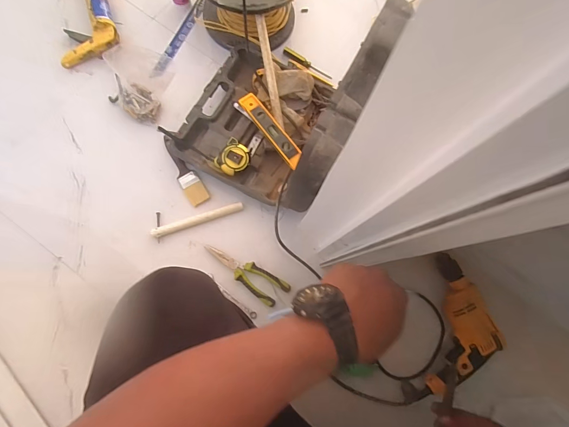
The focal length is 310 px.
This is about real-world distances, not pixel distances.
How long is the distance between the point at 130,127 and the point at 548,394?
1202 mm

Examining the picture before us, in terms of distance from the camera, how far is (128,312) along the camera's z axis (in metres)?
0.310

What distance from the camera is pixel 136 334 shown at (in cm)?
30.2

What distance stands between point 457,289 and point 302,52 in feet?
2.609

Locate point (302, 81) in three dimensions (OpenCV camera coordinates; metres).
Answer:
(0.044, -0.322, 0.745)

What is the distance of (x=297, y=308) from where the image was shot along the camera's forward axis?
25.6cm

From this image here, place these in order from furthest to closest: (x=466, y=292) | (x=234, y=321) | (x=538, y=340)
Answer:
(x=538, y=340)
(x=466, y=292)
(x=234, y=321)

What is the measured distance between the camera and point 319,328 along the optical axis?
0.801ft

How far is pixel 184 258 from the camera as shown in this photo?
68.1cm

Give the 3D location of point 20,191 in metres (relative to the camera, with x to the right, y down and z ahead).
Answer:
(-0.604, -0.050, 0.703)

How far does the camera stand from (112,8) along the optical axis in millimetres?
857

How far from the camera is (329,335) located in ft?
0.795

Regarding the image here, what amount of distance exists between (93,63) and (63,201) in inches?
14.68

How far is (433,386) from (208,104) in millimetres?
836

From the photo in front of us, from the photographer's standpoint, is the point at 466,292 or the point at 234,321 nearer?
the point at 234,321

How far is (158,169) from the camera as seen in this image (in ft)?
2.395

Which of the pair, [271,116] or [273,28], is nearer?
[271,116]

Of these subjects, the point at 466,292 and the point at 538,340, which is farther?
the point at 538,340

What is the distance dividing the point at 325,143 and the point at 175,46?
66.8 cm

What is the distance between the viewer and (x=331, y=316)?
243 millimetres

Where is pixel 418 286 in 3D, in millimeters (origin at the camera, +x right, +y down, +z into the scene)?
(330, 181, 757)

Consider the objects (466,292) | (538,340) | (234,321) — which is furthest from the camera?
(538,340)

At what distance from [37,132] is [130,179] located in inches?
10.81
